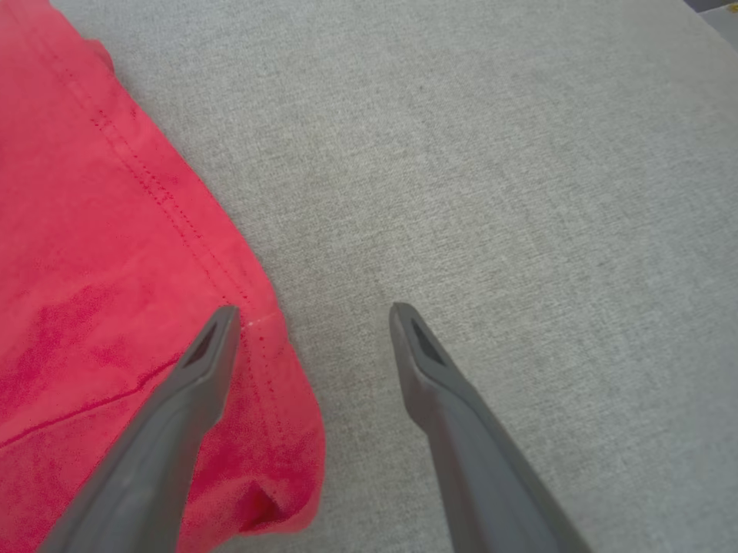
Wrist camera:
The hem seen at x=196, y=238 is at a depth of 13.7cm.
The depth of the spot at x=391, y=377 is 12.4cm.
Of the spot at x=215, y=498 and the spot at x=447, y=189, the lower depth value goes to the spot at x=215, y=498.
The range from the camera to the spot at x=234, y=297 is 12.8cm.
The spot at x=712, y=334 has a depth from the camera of 13.8cm.
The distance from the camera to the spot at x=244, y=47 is 18.3cm.
